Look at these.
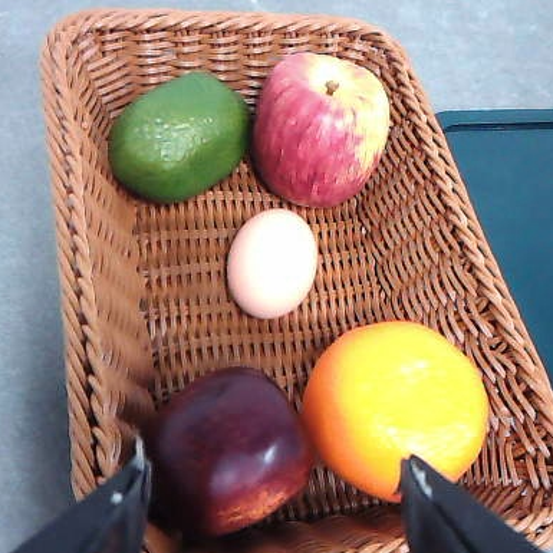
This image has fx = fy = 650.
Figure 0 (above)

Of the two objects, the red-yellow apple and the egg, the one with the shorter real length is the egg.
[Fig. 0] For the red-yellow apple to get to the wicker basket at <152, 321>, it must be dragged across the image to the left.
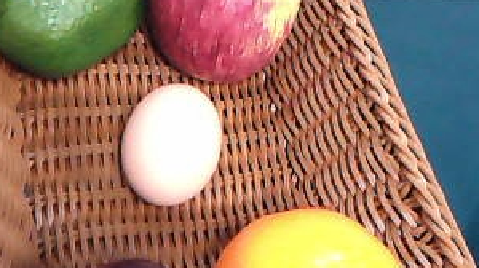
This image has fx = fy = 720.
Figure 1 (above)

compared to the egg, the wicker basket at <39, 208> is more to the left in this shot.
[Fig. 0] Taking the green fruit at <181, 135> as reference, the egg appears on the right side in the photo.
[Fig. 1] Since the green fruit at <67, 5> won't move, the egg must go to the left in the image to meet it.
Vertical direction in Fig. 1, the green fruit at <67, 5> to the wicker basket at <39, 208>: down.
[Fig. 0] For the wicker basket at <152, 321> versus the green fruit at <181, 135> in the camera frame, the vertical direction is down.
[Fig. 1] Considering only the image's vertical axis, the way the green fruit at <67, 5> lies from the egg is up.
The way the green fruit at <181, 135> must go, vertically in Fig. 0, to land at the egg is down.
